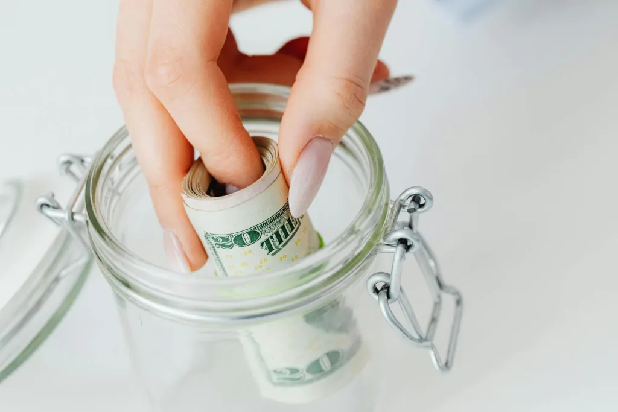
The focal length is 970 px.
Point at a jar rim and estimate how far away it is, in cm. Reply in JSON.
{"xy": [314, 261], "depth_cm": 24.0}
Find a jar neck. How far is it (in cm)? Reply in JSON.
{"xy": [253, 286], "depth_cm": 23.8}
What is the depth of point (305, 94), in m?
0.25
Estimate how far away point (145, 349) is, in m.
0.29
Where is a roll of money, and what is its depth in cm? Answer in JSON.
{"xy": [273, 248], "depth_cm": 24.8}
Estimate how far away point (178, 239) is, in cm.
28.2
